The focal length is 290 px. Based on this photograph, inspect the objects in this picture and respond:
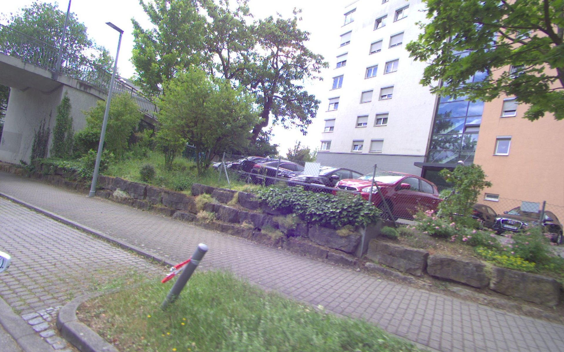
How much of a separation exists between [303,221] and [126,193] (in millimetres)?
7058

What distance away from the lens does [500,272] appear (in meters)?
4.53

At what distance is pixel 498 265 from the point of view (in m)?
4.90

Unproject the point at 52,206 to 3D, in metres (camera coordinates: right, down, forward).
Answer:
(-6.31, 0.59, 7.92)

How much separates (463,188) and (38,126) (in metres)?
20.6

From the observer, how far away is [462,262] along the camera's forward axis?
4811mm

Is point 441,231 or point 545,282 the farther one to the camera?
point 441,231

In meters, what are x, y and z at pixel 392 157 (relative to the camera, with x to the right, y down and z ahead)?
(10.66, -2.46, 28.42)

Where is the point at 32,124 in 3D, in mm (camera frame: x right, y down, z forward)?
(-14377, -3293, 16594)

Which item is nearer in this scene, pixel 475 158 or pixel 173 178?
pixel 173 178

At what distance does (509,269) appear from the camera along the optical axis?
478 centimetres

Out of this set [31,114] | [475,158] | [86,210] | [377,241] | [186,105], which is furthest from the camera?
[475,158]

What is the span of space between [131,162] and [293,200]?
33.7ft

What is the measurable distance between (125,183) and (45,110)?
9893mm

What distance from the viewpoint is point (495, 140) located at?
2125 centimetres

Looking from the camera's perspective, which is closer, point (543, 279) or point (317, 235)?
point (543, 279)

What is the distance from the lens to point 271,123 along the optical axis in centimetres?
3255

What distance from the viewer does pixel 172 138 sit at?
11466 mm

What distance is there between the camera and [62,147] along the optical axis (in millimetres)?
15957

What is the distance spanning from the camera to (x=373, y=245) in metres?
5.66

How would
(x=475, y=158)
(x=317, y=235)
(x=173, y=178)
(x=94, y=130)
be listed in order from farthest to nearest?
(x=475, y=158), (x=94, y=130), (x=173, y=178), (x=317, y=235)

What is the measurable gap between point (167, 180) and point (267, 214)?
16.0ft

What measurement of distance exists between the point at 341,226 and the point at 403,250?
4.22ft
